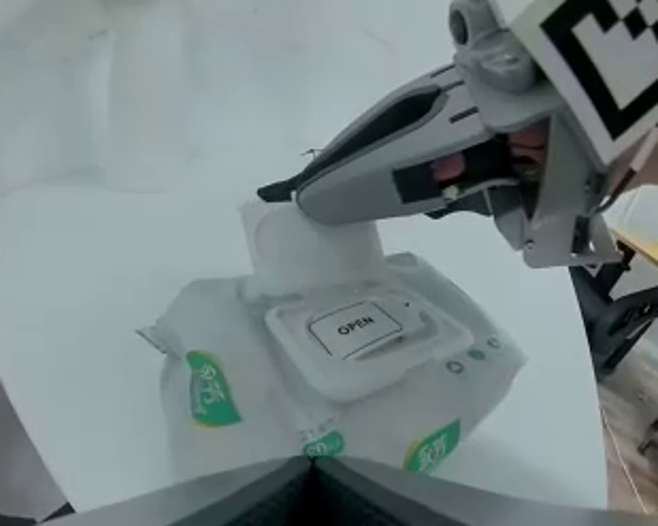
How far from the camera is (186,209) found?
32.9 cm

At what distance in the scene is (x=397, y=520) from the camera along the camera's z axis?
57 mm

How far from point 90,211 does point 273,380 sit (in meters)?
0.294

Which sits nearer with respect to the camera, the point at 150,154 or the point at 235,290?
the point at 235,290

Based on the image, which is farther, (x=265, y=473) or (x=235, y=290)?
(x=235, y=290)

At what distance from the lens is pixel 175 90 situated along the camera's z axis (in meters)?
0.317

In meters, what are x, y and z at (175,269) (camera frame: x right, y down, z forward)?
(-0.122, 0.004, 0.241)

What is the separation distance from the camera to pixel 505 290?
0.349m

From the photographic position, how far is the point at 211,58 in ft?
1.519

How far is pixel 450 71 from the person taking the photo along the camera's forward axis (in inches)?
6.37

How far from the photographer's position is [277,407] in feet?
0.355

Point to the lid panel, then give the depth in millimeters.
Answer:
(358, 329), 144 millimeters

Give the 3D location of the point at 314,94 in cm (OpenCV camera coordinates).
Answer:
(-3.3, -40.2, 72.8)

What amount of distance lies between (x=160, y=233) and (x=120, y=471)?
21.3cm

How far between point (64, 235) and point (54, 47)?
24.1cm

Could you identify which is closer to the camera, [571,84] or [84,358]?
[571,84]

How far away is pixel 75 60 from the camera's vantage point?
0.964ft

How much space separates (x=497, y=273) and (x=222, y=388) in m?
0.367
